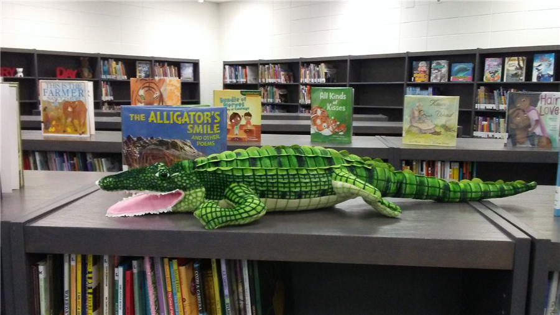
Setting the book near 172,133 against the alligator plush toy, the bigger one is the alligator plush toy.
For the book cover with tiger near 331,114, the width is 0.2 meters.
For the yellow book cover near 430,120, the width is 0.2 meters.
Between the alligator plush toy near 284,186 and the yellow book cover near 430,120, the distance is 1.3 meters.
